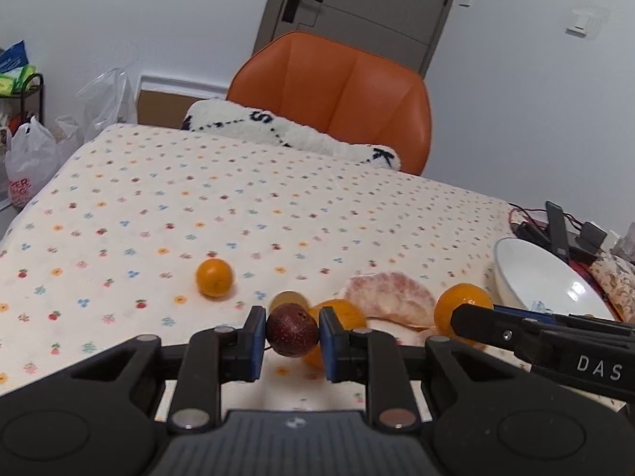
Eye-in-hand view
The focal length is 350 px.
A list sorted from nearest to farthest from the camera puts the small orange @ (215, 277) before the dark red round fruit @ (292, 330). Is that order correct or wrong?
[A] wrong
[B] correct
Answer:
A
From which side should air be blown at the small orange @ (215, 277) to move it away from the photo's middle, right or left?
[A] right
[B] left
Answer:
A
If a point cloud filter discards everything beyond a cutoff distance, which of the small orange @ (215, 277) or the dark red round fruit @ (292, 330) could survive while the other is cut?
[A] the small orange
[B] the dark red round fruit
Answer:
B
